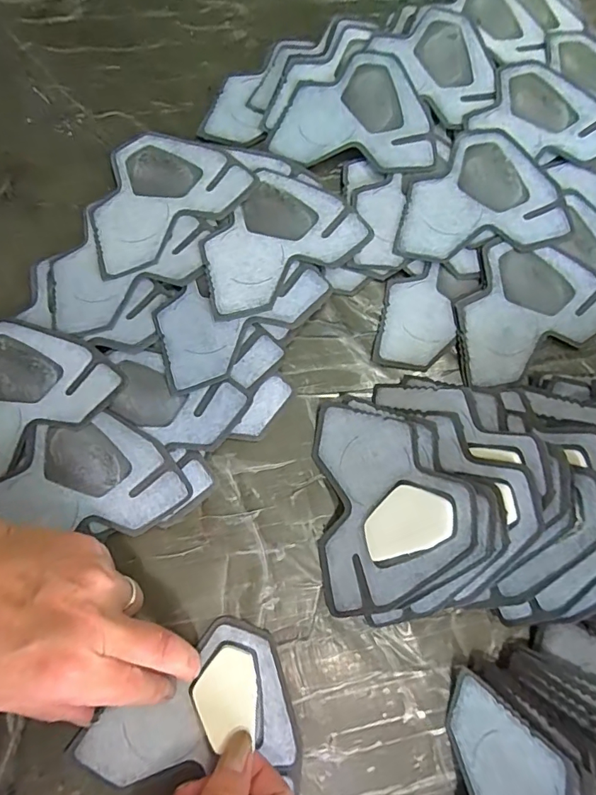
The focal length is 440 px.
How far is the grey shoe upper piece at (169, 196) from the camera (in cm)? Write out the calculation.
Opposite edges: (103, 276), (250, 173)
Actual span ≈ 13.2 cm
Apparent span = sqrt((250 - 103)^2 + (276 - 173)^2) = 179 px
Distance = focal length * actual span / apparent span = 440 * 13.2 / 179 = 32.4 cm
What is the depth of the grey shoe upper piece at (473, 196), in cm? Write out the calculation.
Opposite edges: (399, 228), (571, 228)
Actual span ≈ 12.9 cm
Apparent span = 571 - 399 = 172 px
Distance = focal length * actual span / apparent span = 440 * 12.9 / 172 = 33.0 cm
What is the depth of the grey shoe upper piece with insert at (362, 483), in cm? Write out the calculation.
Opposite edges: (371, 407), (371, 613)
Actual span ≈ 12.5 cm
Apparent span = 613 - 407 = 206 px
Distance = focal length * actual span / apparent span = 440 * 12.5 / 206 = 26.7 cm
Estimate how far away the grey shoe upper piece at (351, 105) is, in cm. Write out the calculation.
Opposite edges: (267, 144), (434, 144)
Actual span ≈ 12.9 cm
Apparent span = 434 - 267 = 167 px
Distance = focal length * actual span / apparent span = 440 * 12.9 / 167 = 34.0 cm
